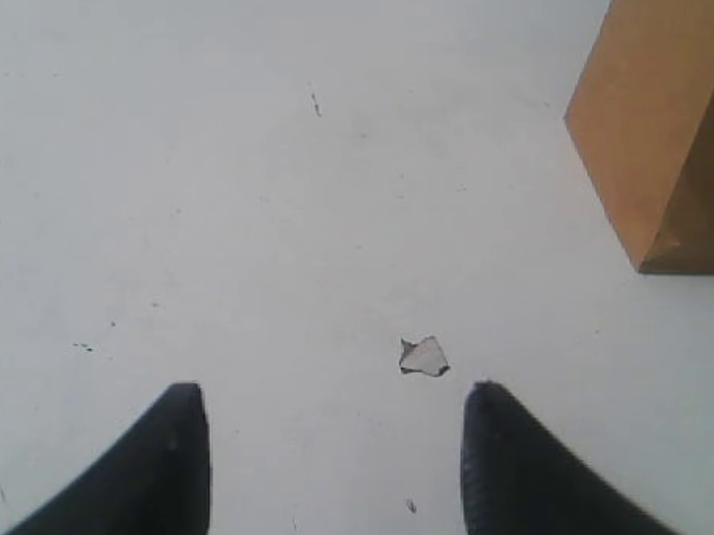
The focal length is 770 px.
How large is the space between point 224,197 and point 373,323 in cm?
12.3

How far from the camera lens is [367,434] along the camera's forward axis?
0.31 m

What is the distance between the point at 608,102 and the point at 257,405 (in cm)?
26.8

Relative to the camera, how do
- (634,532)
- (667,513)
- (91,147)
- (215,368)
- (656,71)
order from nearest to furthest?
(634,532) < (667,513) < (215,368) < (656,71) < (91,147)

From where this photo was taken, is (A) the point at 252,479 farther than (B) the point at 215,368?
No

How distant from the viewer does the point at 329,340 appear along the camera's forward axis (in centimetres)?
34.6

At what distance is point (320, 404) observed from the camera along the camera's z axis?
318 millimetres

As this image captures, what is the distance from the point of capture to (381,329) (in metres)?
0.35

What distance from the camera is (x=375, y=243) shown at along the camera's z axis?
40.2 cm

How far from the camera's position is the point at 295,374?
0.33 metres

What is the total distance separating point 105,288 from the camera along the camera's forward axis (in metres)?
0.36

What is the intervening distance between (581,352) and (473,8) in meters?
0.37

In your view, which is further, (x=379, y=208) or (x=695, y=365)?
(x=379, y=208)

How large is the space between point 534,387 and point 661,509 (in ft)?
0.24

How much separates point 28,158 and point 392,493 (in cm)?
29.1

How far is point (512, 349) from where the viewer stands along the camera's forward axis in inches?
13.77

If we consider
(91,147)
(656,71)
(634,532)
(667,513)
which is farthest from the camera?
(91,147)

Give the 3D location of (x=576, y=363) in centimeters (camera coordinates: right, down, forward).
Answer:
(9.6, 4.2, 34.7)

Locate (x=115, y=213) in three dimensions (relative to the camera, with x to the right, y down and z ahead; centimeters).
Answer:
(-12.9, -2.9, 40.6)

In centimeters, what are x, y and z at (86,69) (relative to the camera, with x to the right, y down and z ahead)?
(-18.5, -13.6, 51.9)

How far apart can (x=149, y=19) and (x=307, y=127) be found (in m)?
0.19

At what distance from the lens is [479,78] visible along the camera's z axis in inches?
21.39

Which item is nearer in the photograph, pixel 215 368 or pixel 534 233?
pixel 215 368
